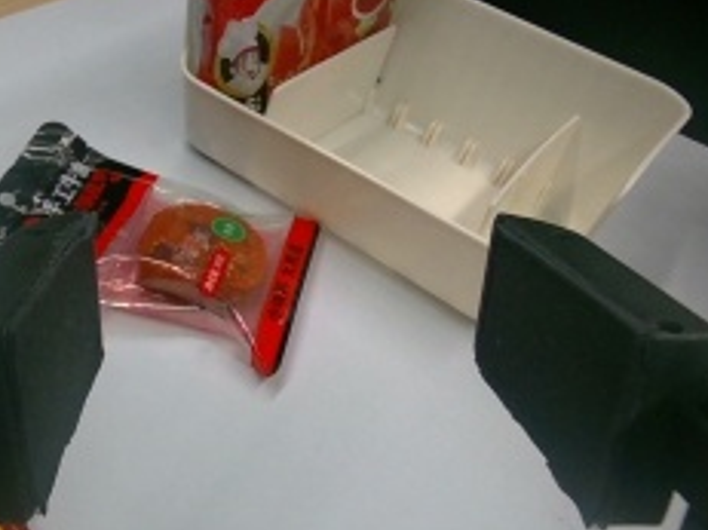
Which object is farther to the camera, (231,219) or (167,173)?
(167,173)

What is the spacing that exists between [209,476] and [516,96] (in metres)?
0.28

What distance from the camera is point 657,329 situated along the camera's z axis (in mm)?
81

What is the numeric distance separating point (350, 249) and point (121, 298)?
5.01 inches

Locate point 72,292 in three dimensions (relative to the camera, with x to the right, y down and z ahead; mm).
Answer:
(-38, 4, 86)

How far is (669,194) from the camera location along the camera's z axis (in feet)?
1.59

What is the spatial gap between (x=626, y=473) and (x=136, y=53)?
440 mm

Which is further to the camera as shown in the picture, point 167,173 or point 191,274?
point 167,173

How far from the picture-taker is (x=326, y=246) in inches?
13.89

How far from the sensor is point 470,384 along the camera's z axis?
0.31 metres

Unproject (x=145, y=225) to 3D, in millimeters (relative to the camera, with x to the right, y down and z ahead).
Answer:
(-99, -19, 306)

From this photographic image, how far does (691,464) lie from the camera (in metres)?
0.08

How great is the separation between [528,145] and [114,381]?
276 mm

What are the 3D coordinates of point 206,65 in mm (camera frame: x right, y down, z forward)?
(-76, -103, 339)

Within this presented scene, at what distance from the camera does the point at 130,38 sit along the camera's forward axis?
460mm

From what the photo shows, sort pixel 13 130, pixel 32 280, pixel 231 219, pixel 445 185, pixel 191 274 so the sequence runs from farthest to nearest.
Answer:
pixel 445 185
pixel 13 130
pixel 231 219
pixel 191 274
pixel 32 280

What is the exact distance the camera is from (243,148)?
0.35 meters

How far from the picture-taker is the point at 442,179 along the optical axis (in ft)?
1.39

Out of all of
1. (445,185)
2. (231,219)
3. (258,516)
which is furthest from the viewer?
(445,185)

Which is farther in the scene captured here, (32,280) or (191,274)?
(191,274)

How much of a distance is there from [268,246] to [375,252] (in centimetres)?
5.6

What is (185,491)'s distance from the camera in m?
0.24

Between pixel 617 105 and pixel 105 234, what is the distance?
0.904 ft
